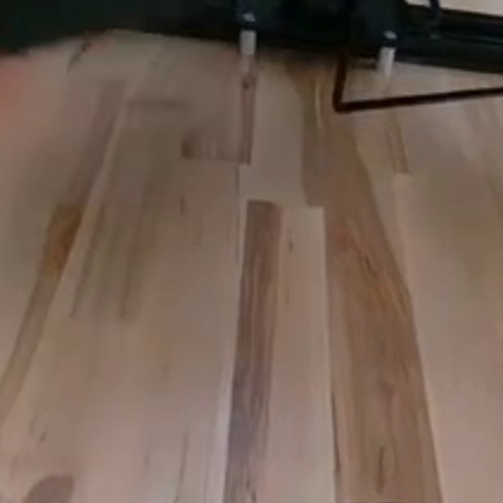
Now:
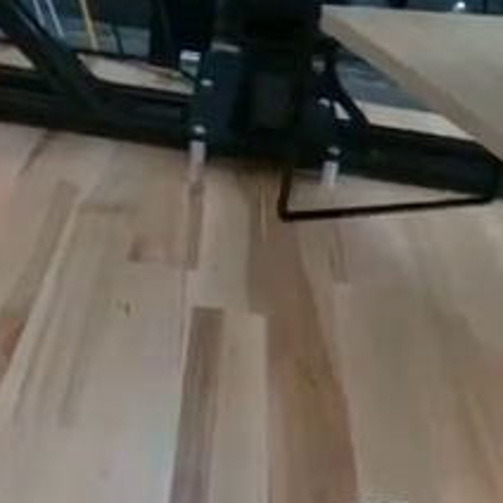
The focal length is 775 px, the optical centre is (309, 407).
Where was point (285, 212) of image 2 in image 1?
[341, 103]
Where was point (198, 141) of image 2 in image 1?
[248, 30]
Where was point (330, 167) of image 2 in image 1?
[387, 54]
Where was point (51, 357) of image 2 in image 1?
[107, 254]
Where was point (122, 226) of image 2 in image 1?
[173, 122]
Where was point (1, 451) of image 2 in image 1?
[62, 347]
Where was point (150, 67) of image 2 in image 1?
out of view
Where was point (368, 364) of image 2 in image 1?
[432, 256]
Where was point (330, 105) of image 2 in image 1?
out of view
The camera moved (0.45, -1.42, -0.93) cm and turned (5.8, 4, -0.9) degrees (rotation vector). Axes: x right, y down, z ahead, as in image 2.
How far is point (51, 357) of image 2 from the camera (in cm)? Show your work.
In image 1: (107, 254)
Lens distortion: small
Corrected for the turn = (107, 254) rotated by (-5.8, -4, 0.9) degrees = (53, 328)
Parallax in y = 328 - 357 = -29 px
Pixels from centre = 328 - 407 = -79 px
Depth = (focal length · move down - pixels from centre · move ahead) / parallax = (775 · (-1.42) - (-79) · (-0.93)) / (-29) = (-1100.5 - 73.47) / (-29) = -1173.97 / (-29) = 40.5 cm
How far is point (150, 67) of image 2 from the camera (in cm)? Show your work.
In image 1: out of view, so can't triangulate
Depth by eye ≈ 73.9 cm
